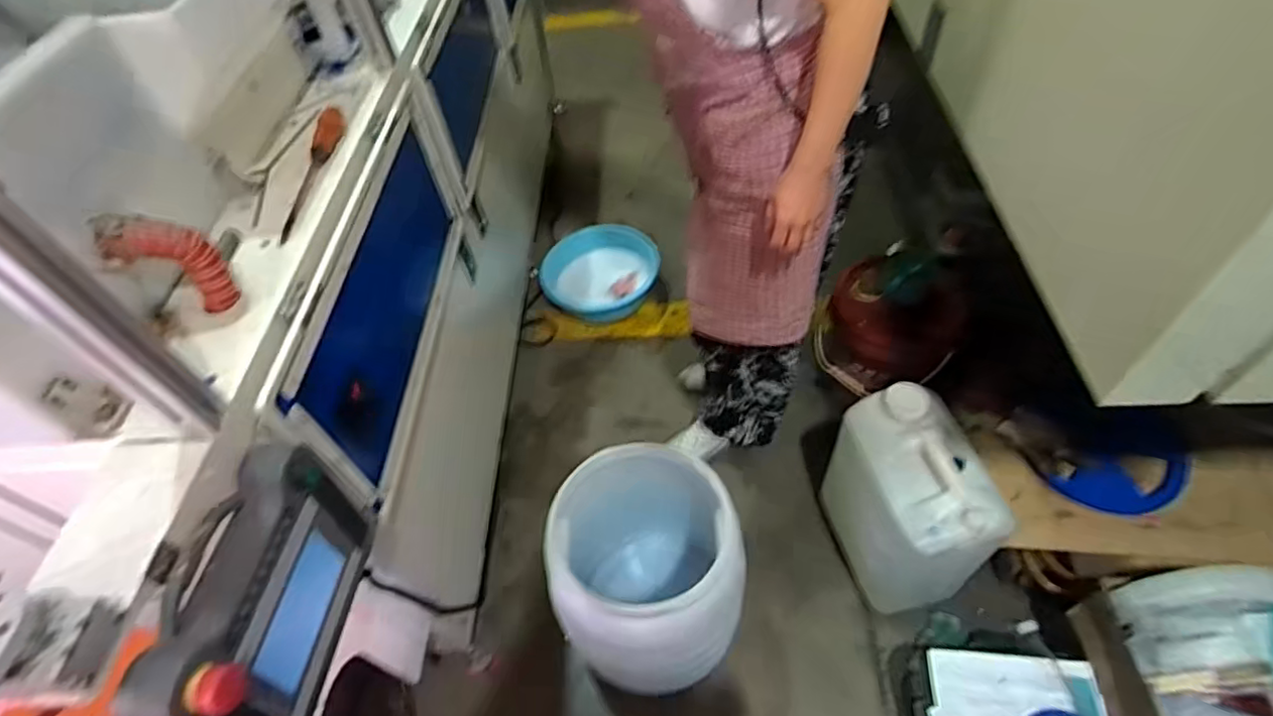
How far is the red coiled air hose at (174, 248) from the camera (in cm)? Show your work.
Endpoints: (96, 219), (241, 293)
Physical size ~ 19.4 cm
Apparent size = sqrt((241 - 96)**2 + (293 - 219)**2) = 163 px
Focal length ~ 630 px
Distance from the camera = focal length * physical size / apparent size = 630 * 19.4 / 163 = 75.0 cm
